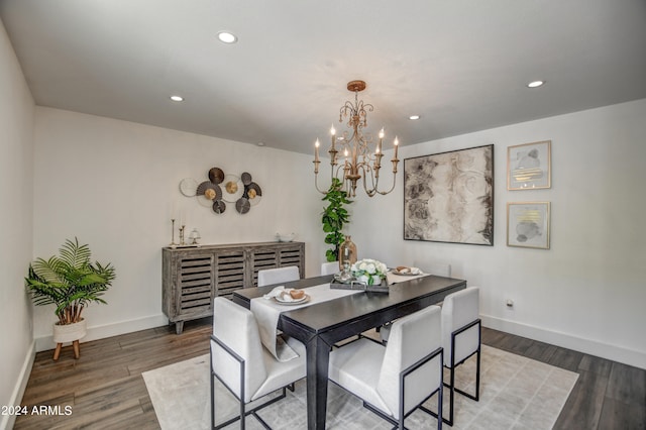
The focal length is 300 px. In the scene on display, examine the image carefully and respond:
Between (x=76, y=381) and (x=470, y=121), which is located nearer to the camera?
(x=76, y=381)

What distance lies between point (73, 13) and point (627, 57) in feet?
11.9

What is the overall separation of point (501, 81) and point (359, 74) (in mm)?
1212

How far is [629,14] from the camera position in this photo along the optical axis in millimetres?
1674

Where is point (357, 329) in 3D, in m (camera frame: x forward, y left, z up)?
(1.91, -0.22, -0.74)

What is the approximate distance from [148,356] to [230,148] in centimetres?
287

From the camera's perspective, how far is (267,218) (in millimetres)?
4945

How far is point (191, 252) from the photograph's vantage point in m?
3.68

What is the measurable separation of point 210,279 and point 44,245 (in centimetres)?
174

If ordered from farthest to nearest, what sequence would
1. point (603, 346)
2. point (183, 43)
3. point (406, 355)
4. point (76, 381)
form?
point (603, 346), point (76, 381), point (183, 43), point (406, 355)

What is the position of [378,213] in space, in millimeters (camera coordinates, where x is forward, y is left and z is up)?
(5184, -958, 26)

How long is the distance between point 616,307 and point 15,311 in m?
5.44

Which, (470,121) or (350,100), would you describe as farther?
(470,121)

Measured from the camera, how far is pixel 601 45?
1986mm

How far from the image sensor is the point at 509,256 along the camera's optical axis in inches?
147

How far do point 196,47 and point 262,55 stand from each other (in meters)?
0.45

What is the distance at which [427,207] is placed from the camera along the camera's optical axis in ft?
14.7

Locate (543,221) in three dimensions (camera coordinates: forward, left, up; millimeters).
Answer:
(3451, -2557, -76)

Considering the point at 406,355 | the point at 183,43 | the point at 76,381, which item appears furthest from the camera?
the point at 76,381

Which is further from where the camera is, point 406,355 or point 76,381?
point 76,381

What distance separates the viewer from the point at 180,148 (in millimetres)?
4039

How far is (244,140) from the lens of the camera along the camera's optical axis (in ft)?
14.7

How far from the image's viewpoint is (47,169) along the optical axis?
10.6 ft
